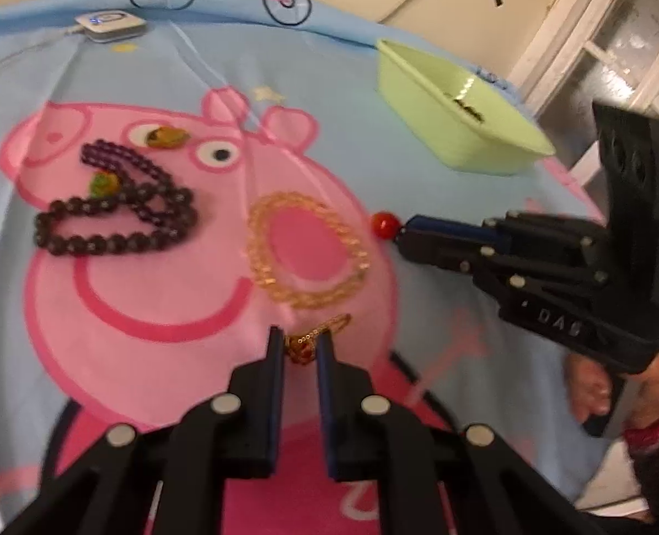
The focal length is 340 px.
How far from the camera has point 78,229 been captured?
120 mm

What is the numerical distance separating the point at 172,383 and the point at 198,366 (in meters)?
0.012

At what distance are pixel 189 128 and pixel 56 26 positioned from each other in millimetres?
274

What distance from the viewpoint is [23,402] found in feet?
0.250

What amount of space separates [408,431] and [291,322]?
78mm

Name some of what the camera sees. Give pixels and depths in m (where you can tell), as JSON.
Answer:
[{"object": "green stone", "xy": [103, 183], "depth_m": 0.129}, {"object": "gold-brown charm", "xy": [167, 136], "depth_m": 0.166}, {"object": "red stone", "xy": [305, 345], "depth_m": 0.131}, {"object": "amber bead bracelet", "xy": [308, 257]}]

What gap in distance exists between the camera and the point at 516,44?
1.713 ft

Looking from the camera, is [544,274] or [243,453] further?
[544,274]

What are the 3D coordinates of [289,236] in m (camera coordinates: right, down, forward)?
(-0.019, -0.015, 0.163)

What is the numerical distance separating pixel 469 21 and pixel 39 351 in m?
0.699

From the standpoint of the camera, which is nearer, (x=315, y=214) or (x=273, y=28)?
(x=315, y=214)

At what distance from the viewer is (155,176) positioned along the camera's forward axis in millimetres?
151

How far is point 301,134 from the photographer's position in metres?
0.217

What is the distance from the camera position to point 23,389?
7.8cm

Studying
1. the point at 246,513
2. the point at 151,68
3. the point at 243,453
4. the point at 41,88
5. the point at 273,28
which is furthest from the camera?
the point at 273,28

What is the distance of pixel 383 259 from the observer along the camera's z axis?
0.585ft

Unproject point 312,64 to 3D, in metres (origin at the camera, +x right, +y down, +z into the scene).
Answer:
(-0.013, -0.207, 0.303)

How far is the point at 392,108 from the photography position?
11.82 inches
